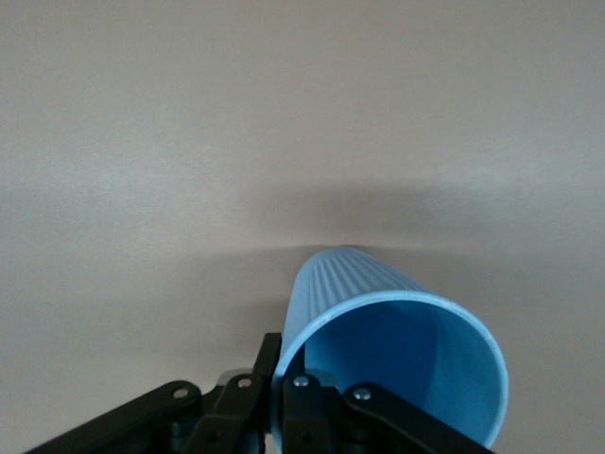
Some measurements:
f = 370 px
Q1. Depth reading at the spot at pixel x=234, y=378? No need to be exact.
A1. Approximately 5 inches.

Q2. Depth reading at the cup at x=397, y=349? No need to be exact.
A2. Approximately 8 inches.

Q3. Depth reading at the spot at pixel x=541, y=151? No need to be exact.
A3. Approximately 9 inches.

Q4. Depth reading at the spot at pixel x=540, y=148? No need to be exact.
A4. Approximately 9 inches.

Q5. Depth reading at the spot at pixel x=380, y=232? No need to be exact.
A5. Approximately 9 inches.

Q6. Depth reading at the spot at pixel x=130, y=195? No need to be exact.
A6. Approximately 9 inches.

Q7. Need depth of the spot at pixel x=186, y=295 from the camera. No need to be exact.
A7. Approximately 9 inches.

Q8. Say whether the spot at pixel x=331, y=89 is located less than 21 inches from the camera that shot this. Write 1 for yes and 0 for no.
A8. 1

